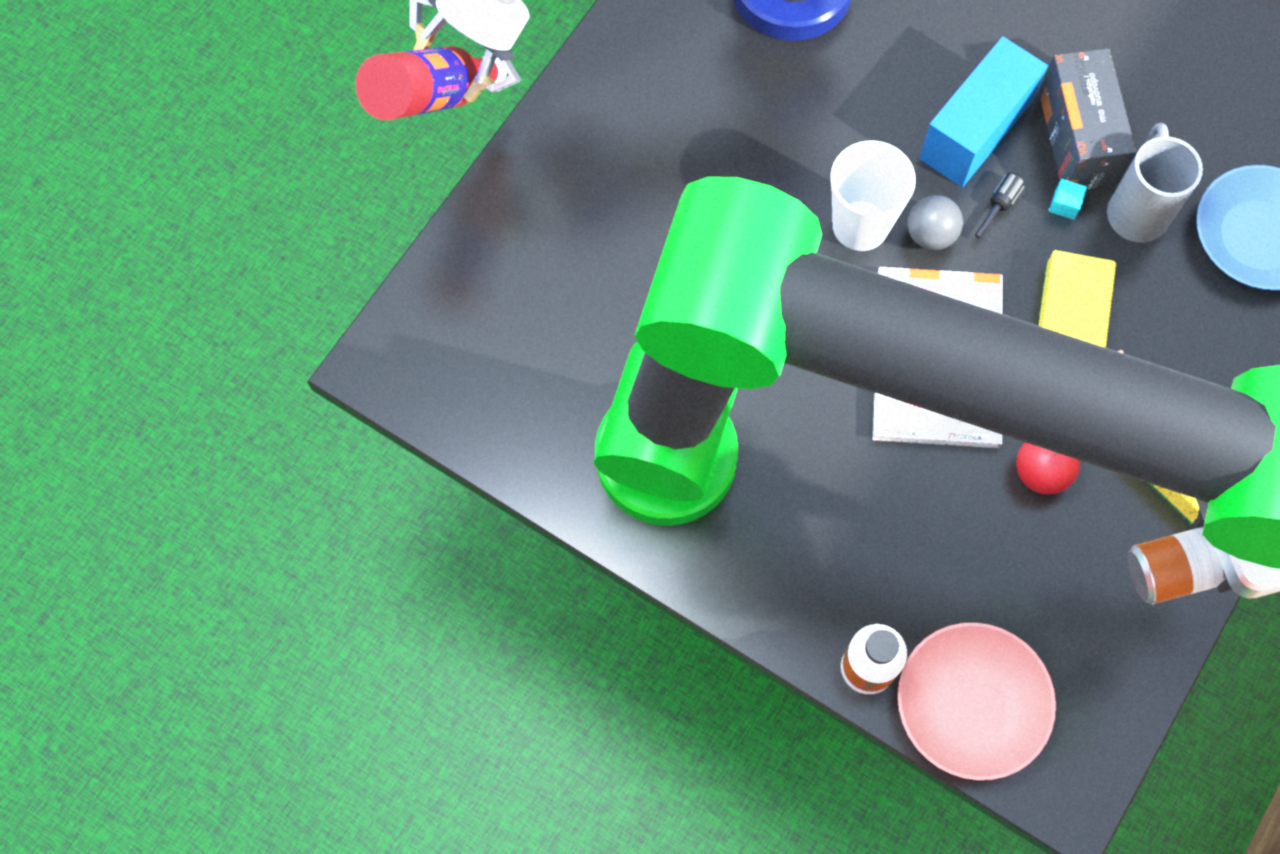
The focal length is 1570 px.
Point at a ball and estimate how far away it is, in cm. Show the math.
Location: (935, 222)
Edges: (908, 222), (962, 222)
Apparent size = 962 - 908 = 54 px
Actual size: about 5.5 cm
Distance = focal length * actual size / apparent size = 1570 * 5.5 / 54 = 159.9 cm
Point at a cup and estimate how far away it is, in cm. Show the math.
Location: (869, 190)
Edges: (873, 141), (873, 247)
Apparent size = 247 - 141 = 106 px
Actual size: about 11.0 cm
Distance = focal length * actual size / apparent size = 1570 * 11.0 / 106 = 162.9 cm
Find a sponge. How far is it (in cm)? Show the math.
Location: (1077, 296)
Edges: (1042, 293), (1110, 302)
Apparent size = sqrt((1110 - 1042)^2 + (302 - 293)^2) = 69 px
Actual size: about 7.0 cm
Distance = focal length * actual size / apparent size = 1570 * 7.0 / 69 = 159.3 cm
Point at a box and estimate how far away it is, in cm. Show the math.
Location: (1087, 119)
Edges: (1071, 53), (1103, 186)
Apparent size = sqrt((1103 - 1071)^2 + (186 - 53)^2) = 137 px
Actual size: about 14.4 cm
Distance = focal length * actual size / apparent size = 1570 * 14.4 / 137 = 165.0 cm
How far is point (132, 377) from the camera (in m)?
2.443
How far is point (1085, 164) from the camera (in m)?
1.624
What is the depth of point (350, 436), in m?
2.407
